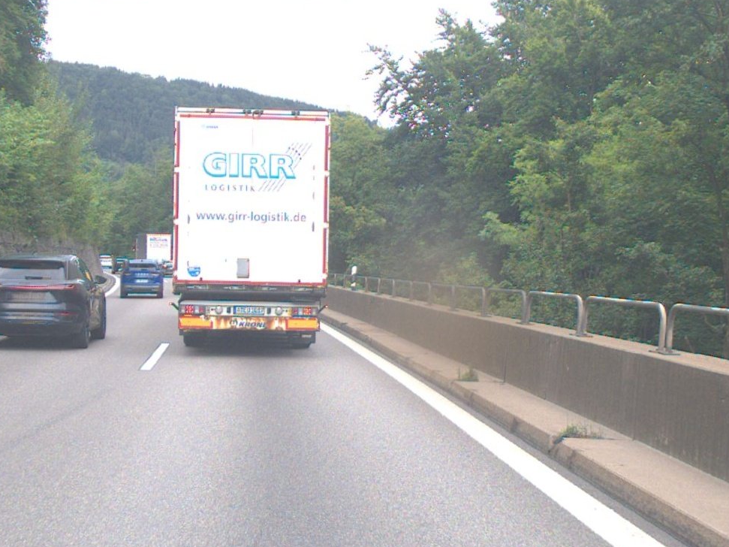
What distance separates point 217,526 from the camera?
7.20 meters

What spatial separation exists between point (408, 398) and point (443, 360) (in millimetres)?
4082

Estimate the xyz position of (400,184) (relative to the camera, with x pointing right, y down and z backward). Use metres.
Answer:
(1.87, -4.39, -62.77)

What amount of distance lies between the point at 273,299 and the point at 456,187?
3204 cm

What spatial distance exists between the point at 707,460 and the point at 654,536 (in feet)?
5.96

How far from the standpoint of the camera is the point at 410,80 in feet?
204

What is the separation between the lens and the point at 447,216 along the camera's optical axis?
194 feet

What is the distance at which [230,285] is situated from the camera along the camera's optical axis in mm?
19202

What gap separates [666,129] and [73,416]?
70.1ft

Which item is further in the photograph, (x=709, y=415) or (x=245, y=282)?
(x=245, y=282)

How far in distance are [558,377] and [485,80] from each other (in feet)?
159

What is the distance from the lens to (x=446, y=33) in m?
61.7

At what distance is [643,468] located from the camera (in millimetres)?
8743

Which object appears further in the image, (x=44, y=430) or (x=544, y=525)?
(x=44, y=430)

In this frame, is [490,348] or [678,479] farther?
[490,348]

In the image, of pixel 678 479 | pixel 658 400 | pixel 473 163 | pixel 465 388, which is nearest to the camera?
pixel 678 479

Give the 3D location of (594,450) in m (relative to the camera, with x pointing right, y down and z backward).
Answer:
(1.77, 1.30, -9.48)

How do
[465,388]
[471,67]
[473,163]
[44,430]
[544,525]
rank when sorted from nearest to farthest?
1. [544,525]
2. [44,430]
3. [465,388]
4. [473,163]
5. [471,67]

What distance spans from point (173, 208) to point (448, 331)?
191 inches

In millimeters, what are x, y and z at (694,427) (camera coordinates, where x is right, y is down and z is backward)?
(2437, 1087, -9117)

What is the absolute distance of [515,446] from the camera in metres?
10.6

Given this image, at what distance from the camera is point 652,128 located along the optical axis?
2824cm

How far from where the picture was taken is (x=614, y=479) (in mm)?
8716
